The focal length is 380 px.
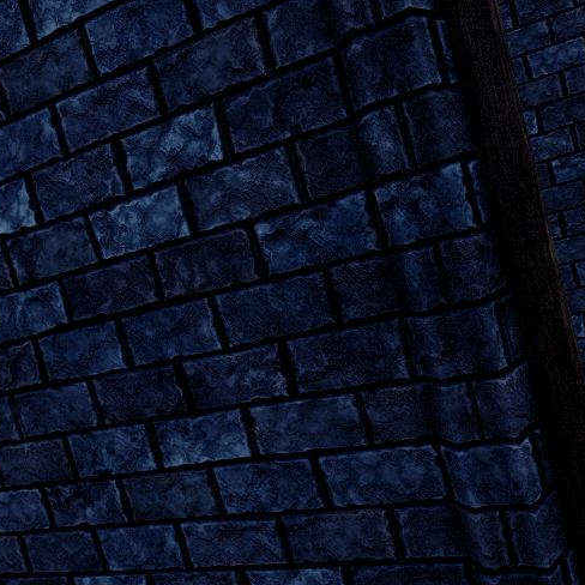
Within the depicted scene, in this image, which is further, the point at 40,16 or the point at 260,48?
the point at 40,16

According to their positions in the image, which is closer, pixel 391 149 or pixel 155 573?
pixel 391 149

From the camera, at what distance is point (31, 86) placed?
1268 mm

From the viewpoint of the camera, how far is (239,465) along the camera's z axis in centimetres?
133

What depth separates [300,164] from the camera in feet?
3.53

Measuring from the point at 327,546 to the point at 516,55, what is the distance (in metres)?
3.09

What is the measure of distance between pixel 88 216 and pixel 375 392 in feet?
3.60

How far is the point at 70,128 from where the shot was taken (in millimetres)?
1259

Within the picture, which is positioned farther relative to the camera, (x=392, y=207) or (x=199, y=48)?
(x=199, y=48)

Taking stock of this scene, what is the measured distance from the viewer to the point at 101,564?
1592 millimetres

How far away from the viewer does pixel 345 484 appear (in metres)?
1.24

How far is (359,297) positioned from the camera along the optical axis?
1.11m

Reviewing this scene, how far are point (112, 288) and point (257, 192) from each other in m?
0.62

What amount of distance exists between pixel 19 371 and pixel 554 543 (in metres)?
1.84

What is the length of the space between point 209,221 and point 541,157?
8.38 feet

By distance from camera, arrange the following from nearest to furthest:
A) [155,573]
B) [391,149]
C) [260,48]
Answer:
[391,149] < [260,48] < [155,573]

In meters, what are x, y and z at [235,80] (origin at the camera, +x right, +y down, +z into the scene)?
(-0.16, -0.62, 1.08)

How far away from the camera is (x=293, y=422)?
1.25 meters

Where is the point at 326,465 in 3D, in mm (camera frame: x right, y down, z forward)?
(111, 531, 1244)

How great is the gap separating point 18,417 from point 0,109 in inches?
44.8

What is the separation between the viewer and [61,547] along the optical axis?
1.63m

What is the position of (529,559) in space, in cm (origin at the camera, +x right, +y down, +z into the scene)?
(65, 72, 108)

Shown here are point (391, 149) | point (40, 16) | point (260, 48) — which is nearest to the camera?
point (391, 149)
